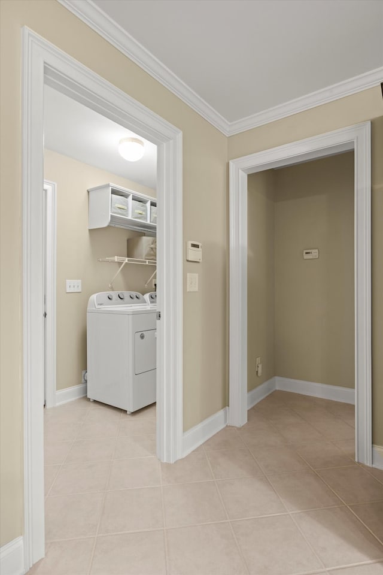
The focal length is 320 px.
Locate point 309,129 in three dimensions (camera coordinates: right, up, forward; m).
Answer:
(0.82, 1.09, 2.23)

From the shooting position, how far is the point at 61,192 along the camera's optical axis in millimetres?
3154

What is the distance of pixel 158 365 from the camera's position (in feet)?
6.79

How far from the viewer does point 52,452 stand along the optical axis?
2158 millimetres

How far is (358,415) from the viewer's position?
6.57ft

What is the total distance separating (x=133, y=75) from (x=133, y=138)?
0.97 metres

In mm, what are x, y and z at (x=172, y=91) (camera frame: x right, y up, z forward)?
(-119, 1236, 2033)

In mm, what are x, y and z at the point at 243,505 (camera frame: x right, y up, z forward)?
(264, -1101, 1622)

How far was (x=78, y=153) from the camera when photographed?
312 centimetres

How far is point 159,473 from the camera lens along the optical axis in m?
1.91

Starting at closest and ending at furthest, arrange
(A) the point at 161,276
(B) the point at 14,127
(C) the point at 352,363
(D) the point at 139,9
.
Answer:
1. (B) the point at 14,127
2. (D) the point at 139,9
3. (A) the point at 161,276
4. (C) the point at 352,363

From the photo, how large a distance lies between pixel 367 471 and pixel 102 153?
3.30 m

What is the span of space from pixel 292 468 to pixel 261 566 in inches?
30.5

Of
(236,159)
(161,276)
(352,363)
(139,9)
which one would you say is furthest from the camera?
(352,363)

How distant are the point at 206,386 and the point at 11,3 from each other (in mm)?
2274

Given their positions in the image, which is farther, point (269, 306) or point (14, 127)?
point (269, 306)

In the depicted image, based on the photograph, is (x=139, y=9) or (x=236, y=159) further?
(x=236, y=159)

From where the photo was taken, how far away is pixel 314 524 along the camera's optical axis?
149 cm

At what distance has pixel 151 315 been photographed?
119 inches

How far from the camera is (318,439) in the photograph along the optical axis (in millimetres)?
2336

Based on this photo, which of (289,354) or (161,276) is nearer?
(161,276)

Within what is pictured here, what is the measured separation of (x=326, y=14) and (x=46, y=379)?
10.8 ft

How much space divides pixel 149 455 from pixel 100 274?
2.04 meters
